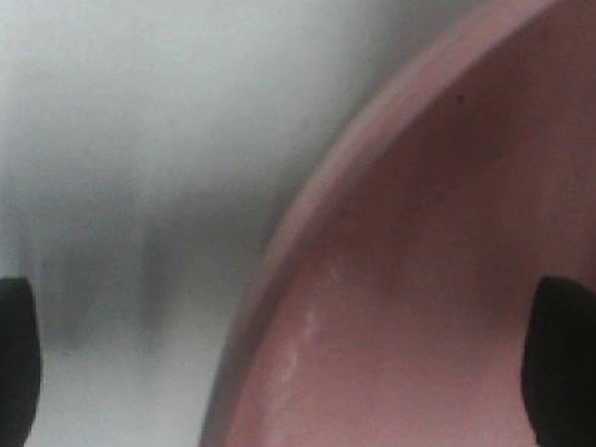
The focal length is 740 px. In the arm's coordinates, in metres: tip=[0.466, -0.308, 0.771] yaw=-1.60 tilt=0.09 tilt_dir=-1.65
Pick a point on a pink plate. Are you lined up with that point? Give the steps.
Pink plate: at (428, 304)
Going straight down, the gripper lands at: (277, 319)
Error right in the picture: about 0.025 m
Error up in the picture: about 0.002 m
Picture right, in the arm's axes = (cos(yaw), sin(yaw)) = (cos(-1.60), sin(-1.60)) = (-0.029, -1.000)
Picture up, in the arm's axes = (-sin(yaw), cos(yaw)) = (1.000, -0.029)
Move = error right * picture right + error up * picture up = 0.025 * (-0.029, -1.000) + 0.002 * (1.000, -0.029) = (0.001, -0.025) m
New position = tip + move = (0.466, -0.308) + (0.001, -0.025) = (0.467, -0.333) m
Length of the move = sqrt(0.001^2 + (-0.025)^2) = 0.025 m
Lined up (within 0.02 m)? 0.025 >= 0.02, so no
